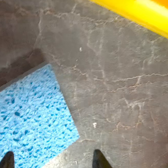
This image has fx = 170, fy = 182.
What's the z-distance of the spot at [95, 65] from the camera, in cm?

around 18.8 centimetres

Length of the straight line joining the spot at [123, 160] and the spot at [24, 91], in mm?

around 159 millimetres

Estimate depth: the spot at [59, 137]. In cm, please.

around 16.2 centimetres

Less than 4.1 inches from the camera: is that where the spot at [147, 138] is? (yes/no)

no

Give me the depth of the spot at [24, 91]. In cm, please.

around 13.6 centimetres

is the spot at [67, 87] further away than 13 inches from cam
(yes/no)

no

